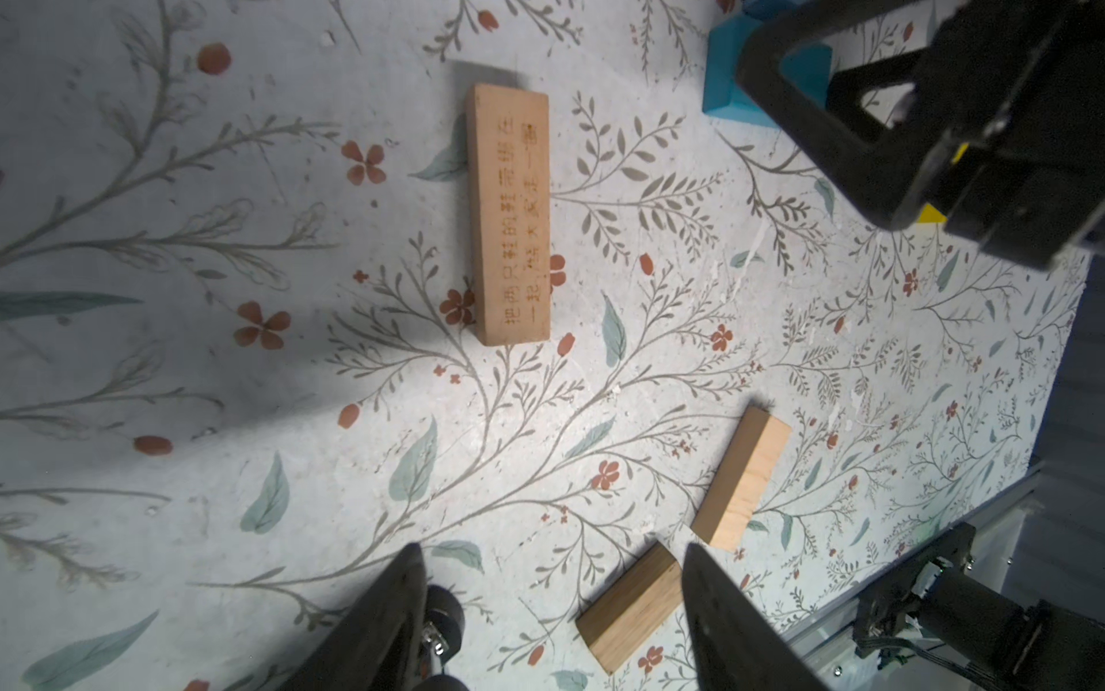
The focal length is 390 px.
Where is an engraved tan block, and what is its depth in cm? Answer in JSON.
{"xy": [511, 215], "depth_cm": 12.4}
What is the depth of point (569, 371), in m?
0.162
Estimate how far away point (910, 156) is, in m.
0.088
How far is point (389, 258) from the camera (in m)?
0.123
